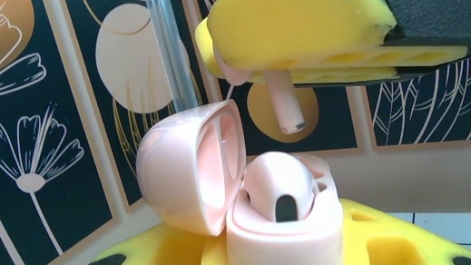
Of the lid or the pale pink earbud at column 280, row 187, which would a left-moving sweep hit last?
The lid
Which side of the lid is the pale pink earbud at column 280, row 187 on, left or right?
Right
